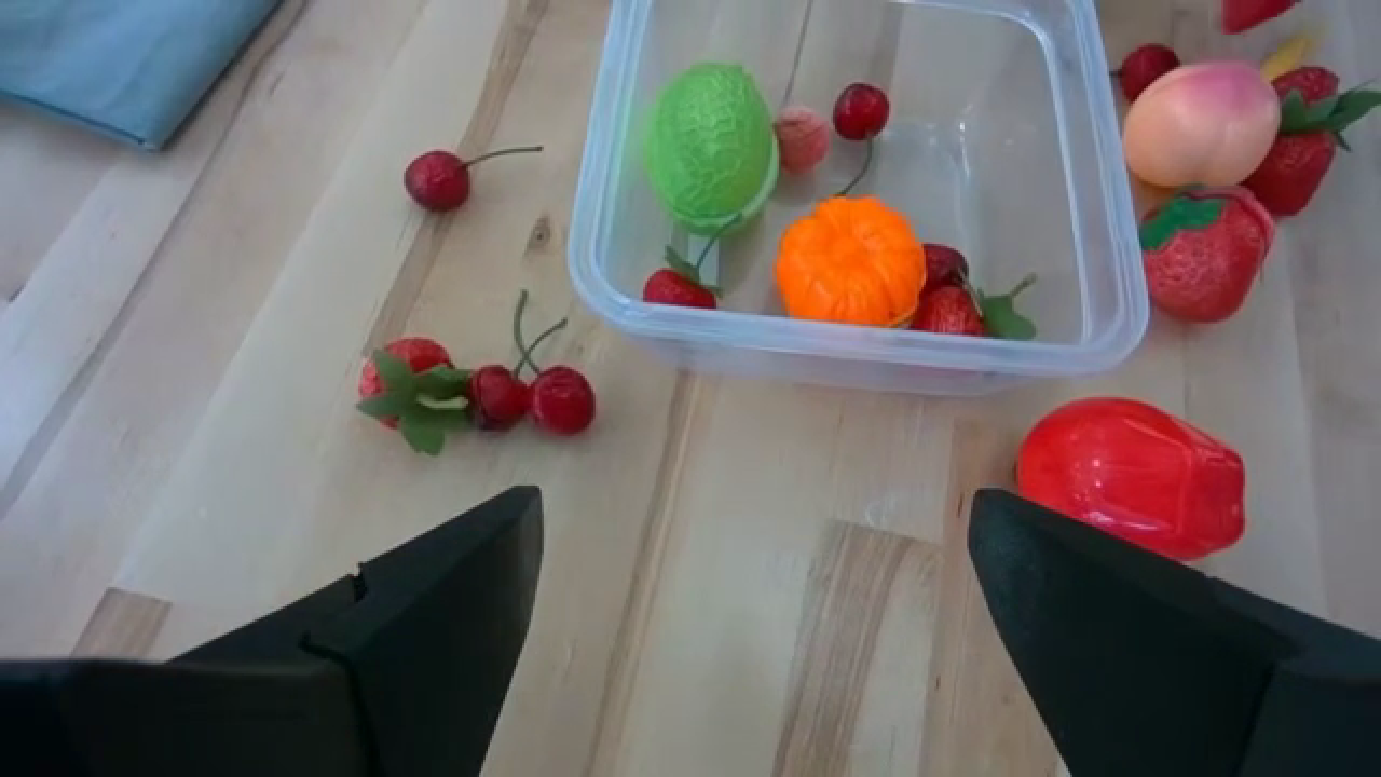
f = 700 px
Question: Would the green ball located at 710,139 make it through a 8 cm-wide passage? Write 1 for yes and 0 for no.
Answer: 1

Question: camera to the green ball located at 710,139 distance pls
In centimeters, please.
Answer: Depth: 24.0 cm.

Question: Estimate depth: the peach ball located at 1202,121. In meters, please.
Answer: It's roughly 0.269 m from the lens.

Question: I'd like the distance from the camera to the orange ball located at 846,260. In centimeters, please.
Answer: Approximately 23.5 cm.

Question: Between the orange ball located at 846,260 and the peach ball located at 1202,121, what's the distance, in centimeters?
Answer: Straight line: 16.3 cm.

